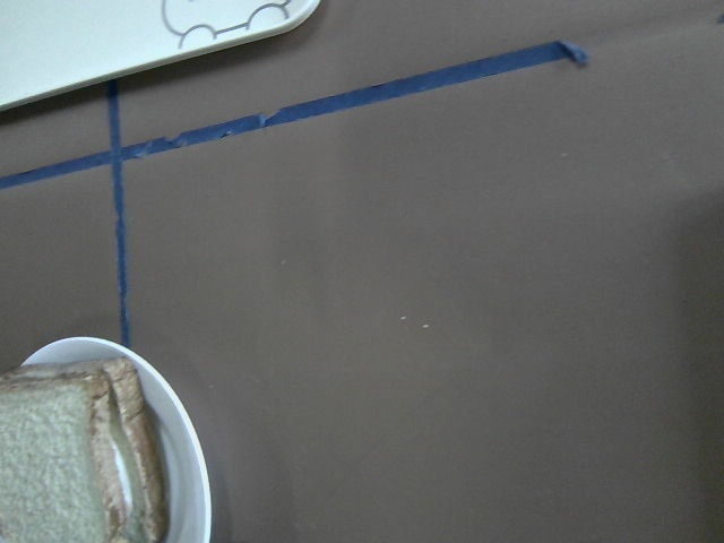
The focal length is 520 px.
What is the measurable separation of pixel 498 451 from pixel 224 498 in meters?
0.19

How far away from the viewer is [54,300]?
0.41m

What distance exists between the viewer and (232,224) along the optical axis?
1.140 ft

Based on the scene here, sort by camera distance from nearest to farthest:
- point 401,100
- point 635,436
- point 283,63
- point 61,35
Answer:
point 635,436 → point 401,100 → point 283,63 → point 61,35

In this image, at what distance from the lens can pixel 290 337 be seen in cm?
33.1

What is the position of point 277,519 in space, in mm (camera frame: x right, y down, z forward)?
(-55, 159, 333)

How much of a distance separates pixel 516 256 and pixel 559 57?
0.11 meters

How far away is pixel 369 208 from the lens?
31.1cm

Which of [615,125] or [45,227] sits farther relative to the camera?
[45,227]

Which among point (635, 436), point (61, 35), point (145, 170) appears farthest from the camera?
point (61, 35)

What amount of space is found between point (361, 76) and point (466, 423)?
21.1 centimetres

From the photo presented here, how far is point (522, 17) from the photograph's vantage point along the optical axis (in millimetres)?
279

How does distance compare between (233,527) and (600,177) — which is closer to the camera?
(600,177)

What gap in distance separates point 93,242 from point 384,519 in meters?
0.29

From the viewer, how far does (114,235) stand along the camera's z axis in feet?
1.27

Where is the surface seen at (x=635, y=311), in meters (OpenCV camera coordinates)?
(0.134, 0.021, 0.258)

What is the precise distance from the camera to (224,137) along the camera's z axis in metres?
0.35

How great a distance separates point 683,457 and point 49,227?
45.0cm

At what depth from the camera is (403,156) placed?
0.30 metres

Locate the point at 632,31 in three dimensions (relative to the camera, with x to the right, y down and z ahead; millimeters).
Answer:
(134, -119, 259)

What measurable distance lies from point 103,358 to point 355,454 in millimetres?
177

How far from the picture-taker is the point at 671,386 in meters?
0.25

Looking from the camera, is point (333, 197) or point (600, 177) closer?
point (600, 177)
